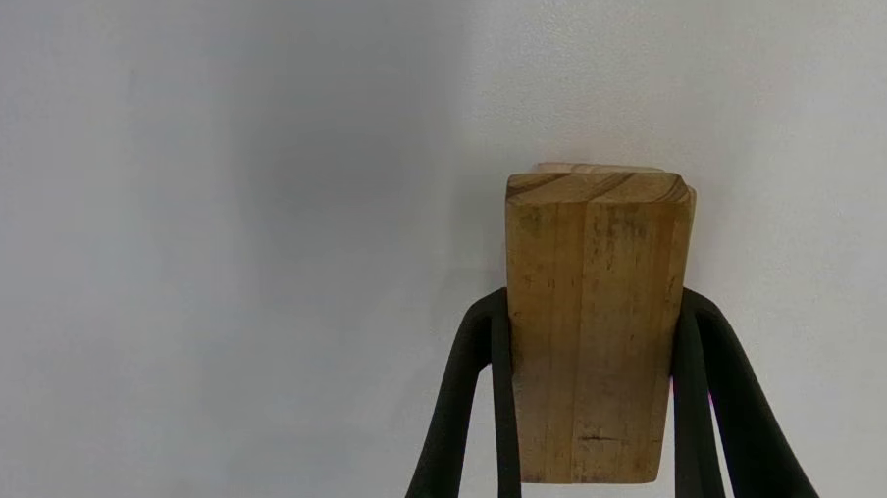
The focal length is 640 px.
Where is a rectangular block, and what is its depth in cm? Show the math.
Position in the image: (595, 324)
Edge pixels: (509, 323), (676, 323)
Apparent span = 676 - 509 = 167 px
Real span ~ 3.7 cm
Depth = focal length * real span / apparent span = 640 * 3.7 / 167 = 14.2 cm
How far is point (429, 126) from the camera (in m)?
0.167
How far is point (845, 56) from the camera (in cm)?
17.4
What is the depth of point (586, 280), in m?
0.136
